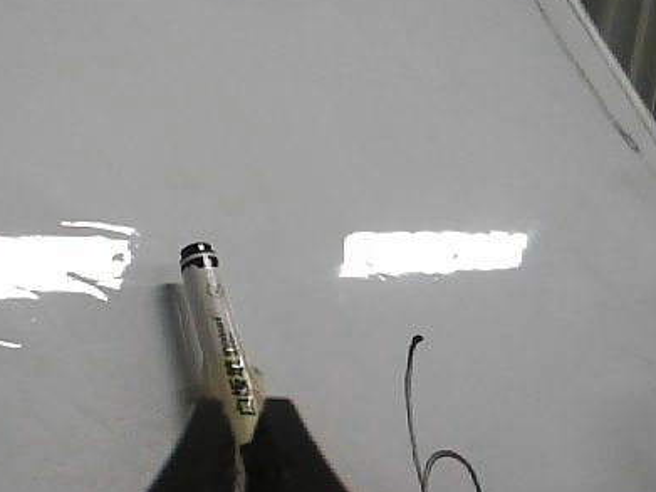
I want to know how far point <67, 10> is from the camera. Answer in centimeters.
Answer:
Point <67, 10> sits about 37 centimeters away.
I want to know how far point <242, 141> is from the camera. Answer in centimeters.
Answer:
Point <242, 141> sits about 40 centimeters away.
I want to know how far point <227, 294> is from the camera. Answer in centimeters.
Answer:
Point <227, 294> sits about 35 centimeters away.
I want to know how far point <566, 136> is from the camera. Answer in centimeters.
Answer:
Point <566, 136> sits about 63 centimeters away.
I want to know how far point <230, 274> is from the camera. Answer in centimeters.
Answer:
Point <230, 274> sits about 36 centimeters away.
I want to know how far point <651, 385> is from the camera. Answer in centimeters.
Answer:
Point <651, 385> sits about 52 centimeters away.
